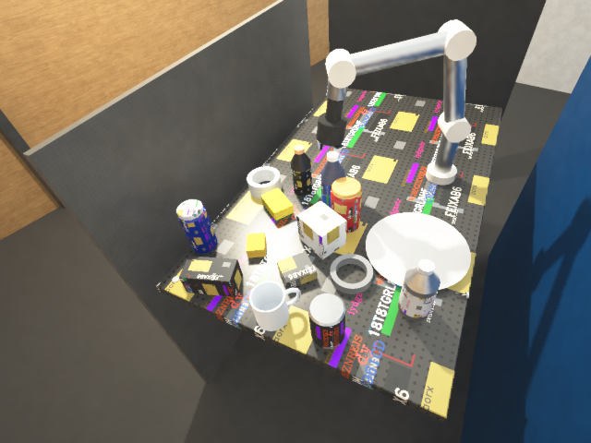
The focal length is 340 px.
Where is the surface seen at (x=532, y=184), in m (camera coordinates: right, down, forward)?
(0.958, -0.151, 1.376)

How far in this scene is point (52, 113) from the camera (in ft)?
7.313

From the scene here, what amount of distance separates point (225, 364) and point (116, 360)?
1.785ft

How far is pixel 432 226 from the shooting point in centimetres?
92.1

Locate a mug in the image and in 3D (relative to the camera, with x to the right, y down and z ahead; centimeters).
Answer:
(270, 300), at (-6.0, 18.8, 80.9)

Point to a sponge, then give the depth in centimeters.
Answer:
[277,205], 99.4 centimeters

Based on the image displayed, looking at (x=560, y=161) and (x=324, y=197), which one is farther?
(x=560, y=161)

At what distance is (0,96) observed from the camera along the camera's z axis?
2.000 metres

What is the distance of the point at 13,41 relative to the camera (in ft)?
6.357

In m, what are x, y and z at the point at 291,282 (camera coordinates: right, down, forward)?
(-0.010, 0.148, 0.822)

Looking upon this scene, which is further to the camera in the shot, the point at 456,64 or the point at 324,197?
the point at 324,197

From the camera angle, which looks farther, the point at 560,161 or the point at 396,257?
the point at 560,161

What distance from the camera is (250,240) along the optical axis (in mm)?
920

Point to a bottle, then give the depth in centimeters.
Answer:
(418,291), 67.3 centimeters

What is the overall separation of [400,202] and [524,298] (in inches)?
19.50

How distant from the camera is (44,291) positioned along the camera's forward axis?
1983 millimetres

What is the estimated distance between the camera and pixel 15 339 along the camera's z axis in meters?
1.781

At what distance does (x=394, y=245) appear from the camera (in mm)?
895

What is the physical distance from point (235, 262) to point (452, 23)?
74.8 cm

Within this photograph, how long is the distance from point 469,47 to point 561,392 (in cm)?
74.0
